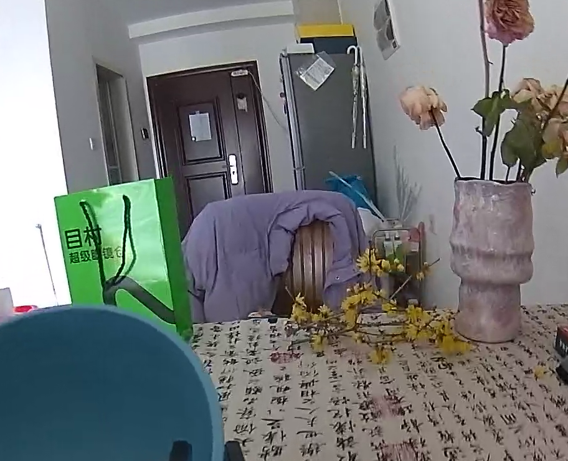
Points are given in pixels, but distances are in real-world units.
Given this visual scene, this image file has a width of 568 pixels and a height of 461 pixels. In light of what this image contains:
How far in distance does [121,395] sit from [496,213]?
0.602 m

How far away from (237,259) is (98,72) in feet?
10.130

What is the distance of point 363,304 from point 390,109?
224.8 centimetres

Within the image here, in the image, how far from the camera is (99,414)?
171 mm

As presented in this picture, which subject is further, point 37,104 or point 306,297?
point 37,104

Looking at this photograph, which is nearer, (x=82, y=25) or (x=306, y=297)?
(x=306, y=297)

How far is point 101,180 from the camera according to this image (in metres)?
3.422

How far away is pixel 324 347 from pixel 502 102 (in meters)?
0.436

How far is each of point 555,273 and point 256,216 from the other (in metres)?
0.853

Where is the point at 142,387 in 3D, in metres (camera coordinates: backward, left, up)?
(-0.165, 0.054, -0.060)

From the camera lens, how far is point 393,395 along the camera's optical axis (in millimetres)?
523

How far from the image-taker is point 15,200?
9.054ft

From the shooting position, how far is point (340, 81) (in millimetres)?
3172

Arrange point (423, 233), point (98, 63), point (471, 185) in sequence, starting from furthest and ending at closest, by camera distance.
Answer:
point (98, 63) → point (423, 233) → point (471, 185)

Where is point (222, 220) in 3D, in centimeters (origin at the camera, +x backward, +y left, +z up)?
(-136.8, 18.1, 3.0)

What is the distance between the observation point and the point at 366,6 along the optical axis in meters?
2.705

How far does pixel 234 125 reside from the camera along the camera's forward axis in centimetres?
501.7

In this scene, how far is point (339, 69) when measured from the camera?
315.6cm

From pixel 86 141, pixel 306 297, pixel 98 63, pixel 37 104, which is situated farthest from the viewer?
pixel 98 63

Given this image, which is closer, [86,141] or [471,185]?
[471,185]

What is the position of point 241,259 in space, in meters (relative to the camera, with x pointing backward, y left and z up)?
(-1.342, 0.122, -0.083)

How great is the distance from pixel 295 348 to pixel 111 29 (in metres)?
4.219

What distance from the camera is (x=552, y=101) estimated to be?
0.592 meters
